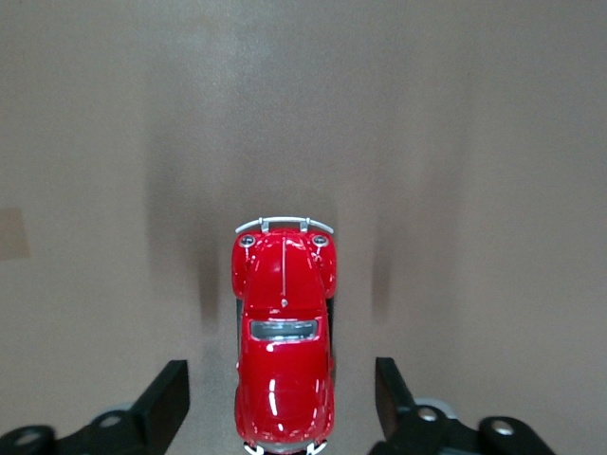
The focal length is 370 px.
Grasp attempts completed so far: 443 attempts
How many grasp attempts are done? 443 attempts
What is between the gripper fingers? The rear part of a red toy car is between the two black fingers.
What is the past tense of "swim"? Swam
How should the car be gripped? Gently, by both sides of its body.
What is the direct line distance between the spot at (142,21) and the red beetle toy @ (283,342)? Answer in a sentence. The direct distance between the spot at (142,21) and the red beetle toy @ (283,342) works out to 14.6 centimeters.
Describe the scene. A shiny red toy car sits on a plain greyish-beige surface, seen from above. Two black gripper fingers reach in from the bottom corners, one on each side of the car. Soft shadows fall across the surface.
